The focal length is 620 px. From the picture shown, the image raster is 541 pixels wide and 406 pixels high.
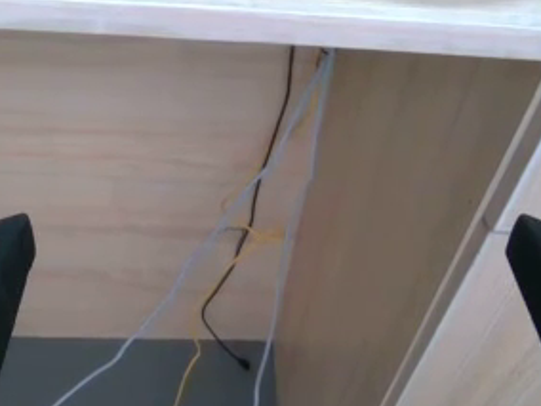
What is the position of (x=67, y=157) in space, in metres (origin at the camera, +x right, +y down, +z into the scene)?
(-0.315, -0.071, 0.990)

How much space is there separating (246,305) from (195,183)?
0.32 meters

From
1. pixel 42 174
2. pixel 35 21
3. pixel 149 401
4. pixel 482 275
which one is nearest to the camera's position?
pixel 35 21

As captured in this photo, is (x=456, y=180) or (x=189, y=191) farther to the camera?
(x=189, y=191)

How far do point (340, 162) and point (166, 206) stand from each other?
0.36 meters

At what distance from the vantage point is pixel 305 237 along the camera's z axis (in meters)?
1.01

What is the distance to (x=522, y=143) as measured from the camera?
15.97 inches

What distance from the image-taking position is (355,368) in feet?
2.38

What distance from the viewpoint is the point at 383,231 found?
65.0 cm

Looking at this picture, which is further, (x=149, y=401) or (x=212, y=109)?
(x=149, y=401)

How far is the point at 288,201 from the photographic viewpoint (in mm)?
1066

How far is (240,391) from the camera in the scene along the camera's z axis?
1.24m

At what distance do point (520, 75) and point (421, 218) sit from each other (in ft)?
0.56

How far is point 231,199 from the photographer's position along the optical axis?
41.96 inches

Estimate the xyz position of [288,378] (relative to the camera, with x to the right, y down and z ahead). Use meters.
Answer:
(0.033, 0.312, 1.124)

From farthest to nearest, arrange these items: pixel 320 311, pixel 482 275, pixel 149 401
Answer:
pixel 149 401, pixel 320 311, pixel 482 275

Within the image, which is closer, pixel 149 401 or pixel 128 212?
pixel 128 212

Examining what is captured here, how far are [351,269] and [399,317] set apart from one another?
0.17 metres

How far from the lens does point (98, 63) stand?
0.89 meters

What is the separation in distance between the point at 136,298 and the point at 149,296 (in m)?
0.03

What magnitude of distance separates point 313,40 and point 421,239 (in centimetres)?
26.7

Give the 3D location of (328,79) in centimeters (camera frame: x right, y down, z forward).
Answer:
(7.8, -16.5, 88.9)

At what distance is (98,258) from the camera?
114.3 centimetres
